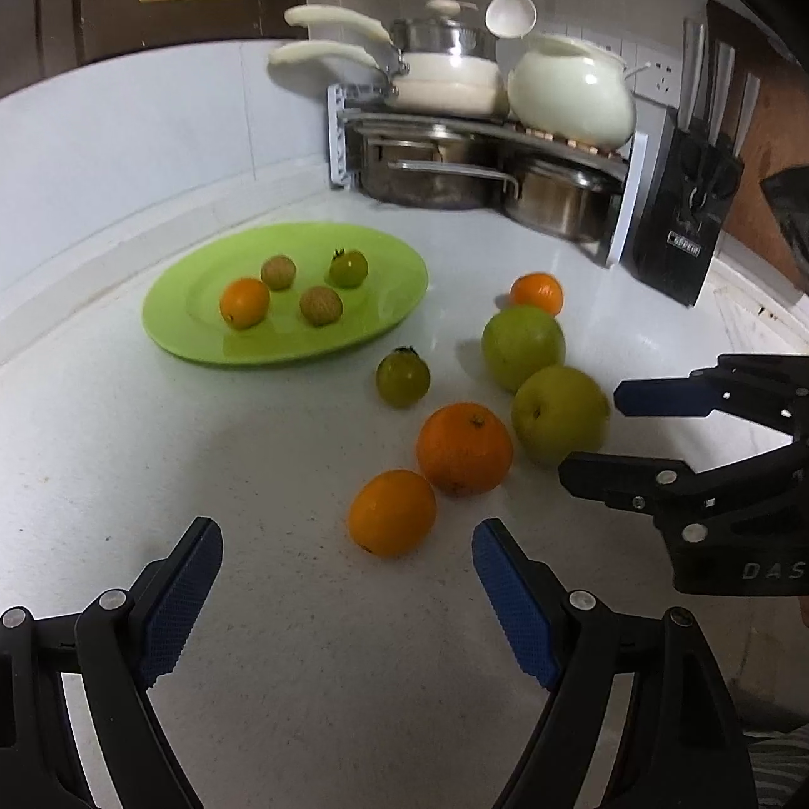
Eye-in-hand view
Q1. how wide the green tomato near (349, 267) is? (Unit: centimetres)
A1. I'd put it at 2.9 cm.

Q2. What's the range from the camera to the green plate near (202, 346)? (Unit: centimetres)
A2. 22.3 cm, roughly.

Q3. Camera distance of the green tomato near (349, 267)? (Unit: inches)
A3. Maybe 10.5 in.

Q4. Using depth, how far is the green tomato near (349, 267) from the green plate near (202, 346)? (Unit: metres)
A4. 0.121 m

